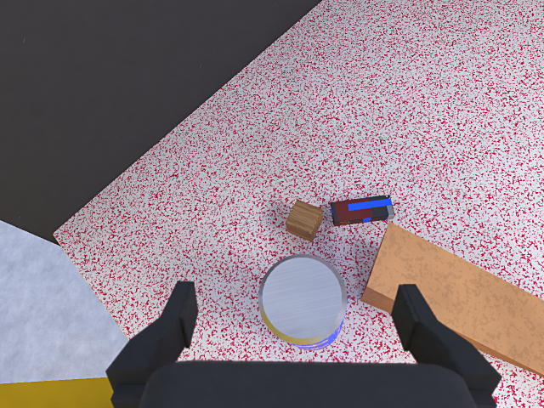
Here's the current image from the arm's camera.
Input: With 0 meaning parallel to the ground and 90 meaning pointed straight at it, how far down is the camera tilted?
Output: 64°
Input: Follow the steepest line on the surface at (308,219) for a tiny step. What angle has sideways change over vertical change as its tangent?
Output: 90°
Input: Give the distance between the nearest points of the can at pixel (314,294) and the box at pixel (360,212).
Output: 70 millimetres
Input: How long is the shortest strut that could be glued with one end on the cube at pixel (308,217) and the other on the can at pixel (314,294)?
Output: 48 millimetres
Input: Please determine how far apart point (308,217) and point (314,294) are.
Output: 135 millimetres
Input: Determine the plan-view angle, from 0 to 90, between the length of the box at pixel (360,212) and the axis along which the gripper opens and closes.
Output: 5°
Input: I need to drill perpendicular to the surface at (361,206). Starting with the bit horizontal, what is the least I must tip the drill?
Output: 90°
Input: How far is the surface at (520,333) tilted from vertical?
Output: 69°
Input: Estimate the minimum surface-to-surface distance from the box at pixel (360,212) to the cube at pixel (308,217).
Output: 11 millimetres
